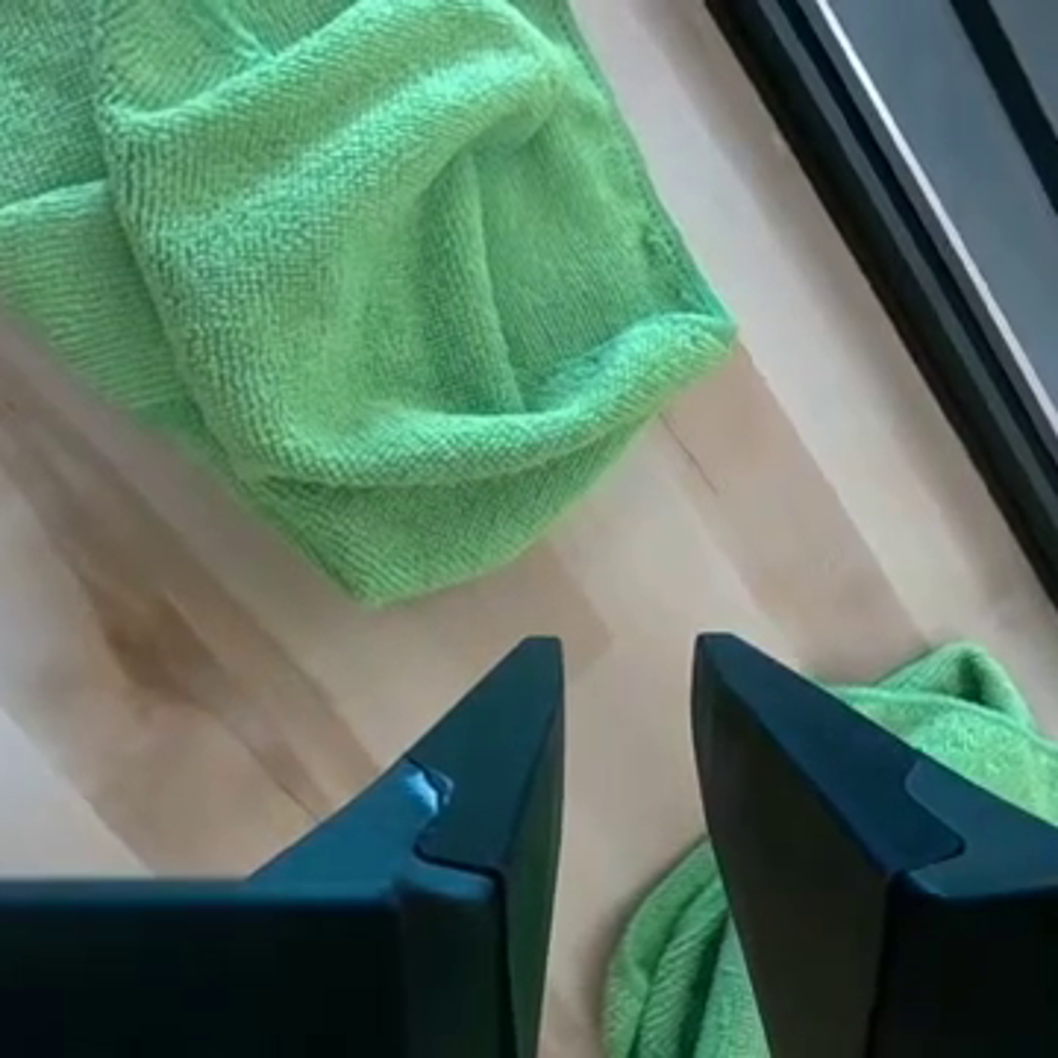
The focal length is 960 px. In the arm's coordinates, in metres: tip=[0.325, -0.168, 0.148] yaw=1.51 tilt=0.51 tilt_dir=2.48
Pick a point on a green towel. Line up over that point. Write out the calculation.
Green towel: at (301, 201)
Where the gripper would land: (421, 622)
Gap right in the picture ≈ -0.036 m
Gap up in the picture ≈ 0.094 m
Picture right, in the arm's axes = (cos(yaw), sin(yaw)) = (cos(1.51), sin(1.51)) = (0.061, 0.998)
Picture up, in the arm's axes = (-sin(yaw), cos(yaw)) = (-0.998, 0.061)
Move = gap right · picture right + gap up · picture up = -0.036 · (0.061, 0.998) + 0.094 · (-0.998, 0.061) = (-0.096, -0.030) m
Goal = tip + move = (0.325, -0.168) + (-0.096, -0.030) = (0.229, -0.198) m
Distance to move = √((-0.096)² + (-0.030)²) = 0.101 m
Lined up before moving (within 0.02 m)? 0.101 ≥ 0.02, so no
